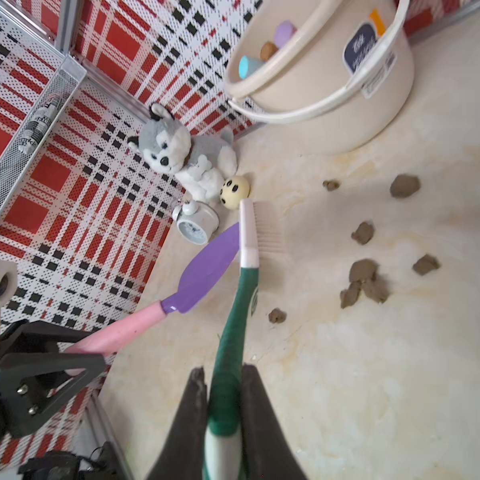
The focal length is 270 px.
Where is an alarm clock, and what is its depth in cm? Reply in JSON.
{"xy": [196, 219], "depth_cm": 54.3}
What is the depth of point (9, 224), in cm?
64.3
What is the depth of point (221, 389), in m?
0.083
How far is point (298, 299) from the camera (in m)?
0.354
